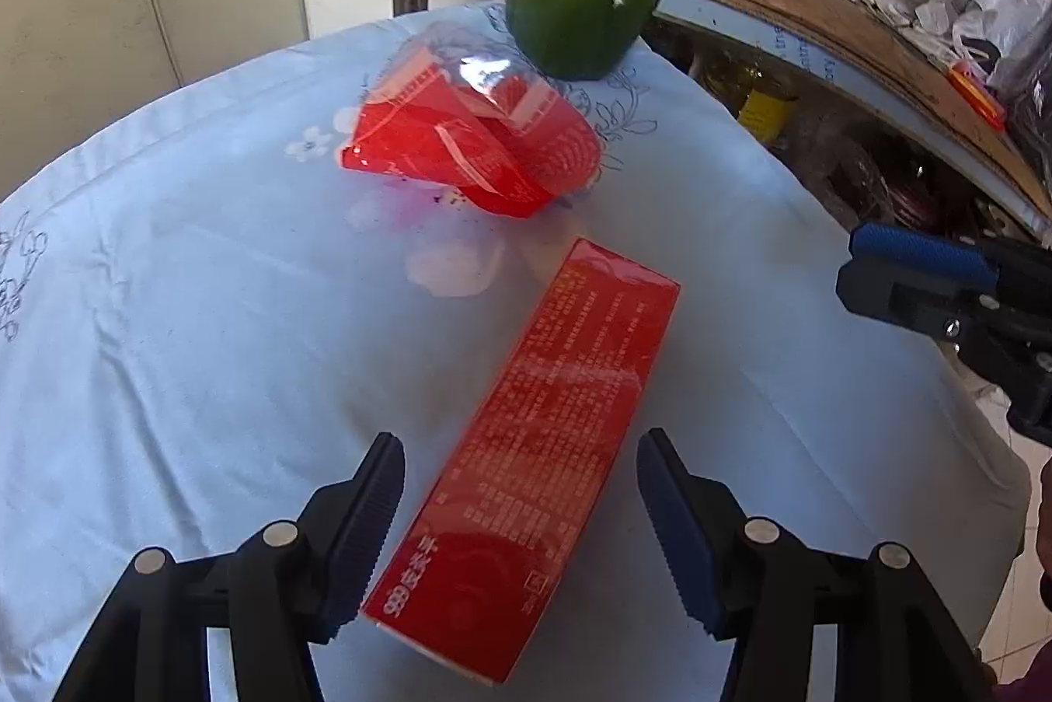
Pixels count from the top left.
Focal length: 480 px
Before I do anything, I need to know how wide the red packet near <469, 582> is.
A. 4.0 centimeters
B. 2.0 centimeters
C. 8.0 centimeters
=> A. 4.0 centimeters
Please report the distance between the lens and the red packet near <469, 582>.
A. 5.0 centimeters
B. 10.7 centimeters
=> B. 10.7 centimeters
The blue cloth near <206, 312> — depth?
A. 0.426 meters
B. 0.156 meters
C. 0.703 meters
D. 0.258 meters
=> B. 0.156 meters
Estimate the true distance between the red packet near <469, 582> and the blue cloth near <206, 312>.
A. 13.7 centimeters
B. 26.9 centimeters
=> A. 13.7 centimeters
